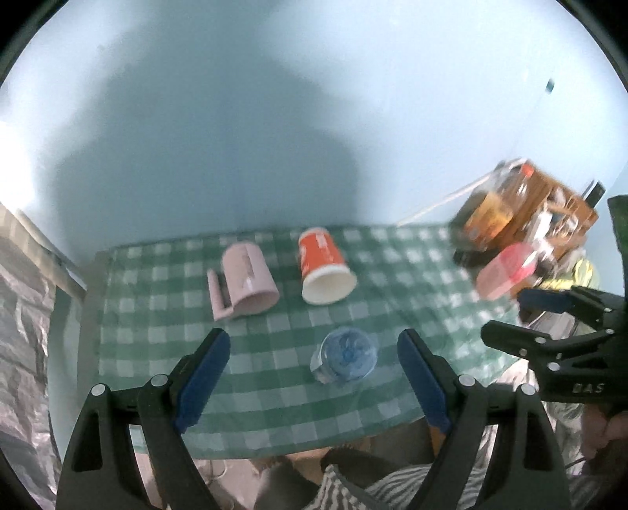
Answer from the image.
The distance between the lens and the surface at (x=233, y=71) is 208 mm.
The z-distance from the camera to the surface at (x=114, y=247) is 393 mm.
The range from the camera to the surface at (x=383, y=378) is 350 mm.
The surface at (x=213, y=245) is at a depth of 437 mm.
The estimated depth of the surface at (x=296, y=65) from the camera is 218 mm.
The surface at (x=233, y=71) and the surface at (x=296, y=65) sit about 76 mm from each other.
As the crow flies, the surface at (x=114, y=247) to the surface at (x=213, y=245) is 247 mm.
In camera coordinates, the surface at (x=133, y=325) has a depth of 326 mm.
